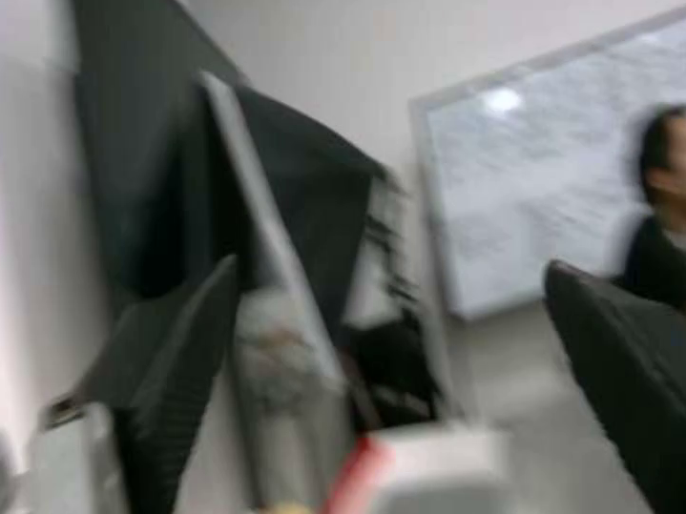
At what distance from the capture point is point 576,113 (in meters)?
2.35

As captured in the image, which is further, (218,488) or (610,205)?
(610,205)

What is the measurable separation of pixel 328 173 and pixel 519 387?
1.89m

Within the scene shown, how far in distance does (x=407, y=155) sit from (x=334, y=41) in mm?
618

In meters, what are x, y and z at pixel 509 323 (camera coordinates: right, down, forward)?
(0.959, 0.289, 2.603)

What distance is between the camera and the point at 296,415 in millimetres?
1907

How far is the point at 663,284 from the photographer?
1.40 meters

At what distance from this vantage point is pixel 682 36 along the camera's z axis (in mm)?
2302

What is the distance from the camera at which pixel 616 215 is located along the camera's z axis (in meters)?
2.35

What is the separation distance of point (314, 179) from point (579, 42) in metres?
1.86

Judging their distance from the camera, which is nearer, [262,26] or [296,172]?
[296,172]

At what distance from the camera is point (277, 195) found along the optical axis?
116.1 centimetres

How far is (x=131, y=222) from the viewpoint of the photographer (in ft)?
2.48

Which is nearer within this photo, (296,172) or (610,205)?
(296,172)

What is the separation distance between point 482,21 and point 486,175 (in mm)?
626

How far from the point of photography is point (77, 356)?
33.64 inches

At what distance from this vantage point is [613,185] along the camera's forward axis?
2344 millimetres

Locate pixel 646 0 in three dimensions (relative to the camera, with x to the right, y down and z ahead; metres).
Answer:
(1.590, -1.009, 2.347)

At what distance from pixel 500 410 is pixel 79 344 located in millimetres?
2339

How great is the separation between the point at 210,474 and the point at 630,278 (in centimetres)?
137.8

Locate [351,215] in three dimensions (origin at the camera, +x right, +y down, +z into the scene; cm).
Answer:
(2.4, -8.7, 127.7)
